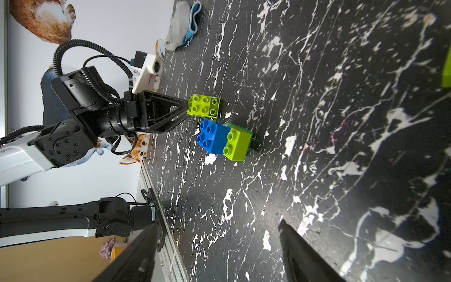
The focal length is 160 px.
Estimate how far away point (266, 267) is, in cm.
16.8
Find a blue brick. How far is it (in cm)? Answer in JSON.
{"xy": [212, 138], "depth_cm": 17.4}
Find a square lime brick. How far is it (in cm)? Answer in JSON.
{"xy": [202, 105], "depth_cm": 26.6}
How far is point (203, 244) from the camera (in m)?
0.266
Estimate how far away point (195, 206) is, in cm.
30.0
